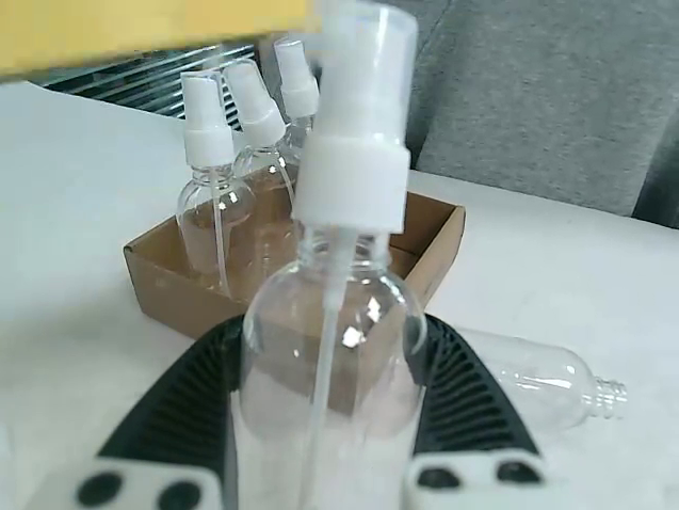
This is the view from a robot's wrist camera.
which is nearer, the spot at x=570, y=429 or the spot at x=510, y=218 Going with the spot at x=570, y=429.
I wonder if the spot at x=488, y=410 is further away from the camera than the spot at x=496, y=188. no
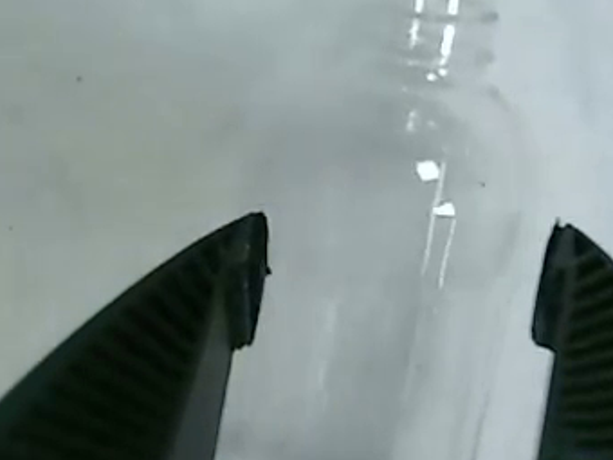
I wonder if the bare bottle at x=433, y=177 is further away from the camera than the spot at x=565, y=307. yes
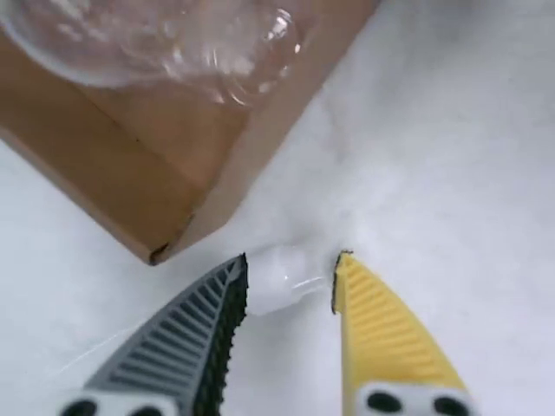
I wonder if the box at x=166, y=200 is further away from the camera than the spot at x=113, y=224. yes
